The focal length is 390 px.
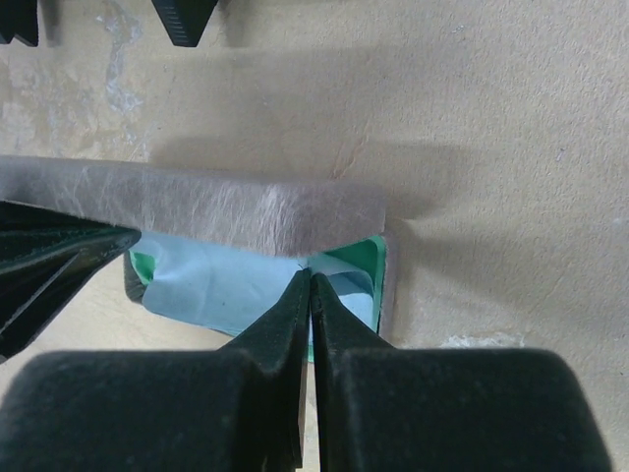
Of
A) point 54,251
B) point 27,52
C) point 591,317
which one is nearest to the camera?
point 591,317

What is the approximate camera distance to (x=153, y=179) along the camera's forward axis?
0.114m

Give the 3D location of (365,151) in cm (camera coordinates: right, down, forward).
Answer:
(1.8, -3.7, 16.0)

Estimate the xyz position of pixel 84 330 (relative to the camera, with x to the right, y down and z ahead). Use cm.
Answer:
(-19.6, 7.4, 31.6)

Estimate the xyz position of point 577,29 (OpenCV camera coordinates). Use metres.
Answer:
(0.078, -0.065, 0.117)

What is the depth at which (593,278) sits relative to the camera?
0.131 m

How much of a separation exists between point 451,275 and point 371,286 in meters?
0.033

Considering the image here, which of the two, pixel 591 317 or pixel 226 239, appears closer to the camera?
pixel 226 239

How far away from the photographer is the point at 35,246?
0.149 metres

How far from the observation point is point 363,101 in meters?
0.155

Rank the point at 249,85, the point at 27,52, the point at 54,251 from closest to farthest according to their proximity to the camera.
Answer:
1. the point at 54,251
2. the point at 249,85
3. the point at 27,52

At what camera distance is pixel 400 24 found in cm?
14.0

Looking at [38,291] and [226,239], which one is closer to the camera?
[226,239]

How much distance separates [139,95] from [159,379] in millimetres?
225

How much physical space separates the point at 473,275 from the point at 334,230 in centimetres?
7.2

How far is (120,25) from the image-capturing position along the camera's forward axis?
21.0 cm

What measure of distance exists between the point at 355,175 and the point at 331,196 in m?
0.061

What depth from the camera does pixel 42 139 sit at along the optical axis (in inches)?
10.80

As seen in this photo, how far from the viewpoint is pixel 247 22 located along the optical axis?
0.171 metres

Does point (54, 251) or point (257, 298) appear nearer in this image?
point (54, 251)

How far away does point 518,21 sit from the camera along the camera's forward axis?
0.123 m

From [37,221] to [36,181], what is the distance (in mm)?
32

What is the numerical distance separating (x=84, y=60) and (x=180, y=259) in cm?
14.0
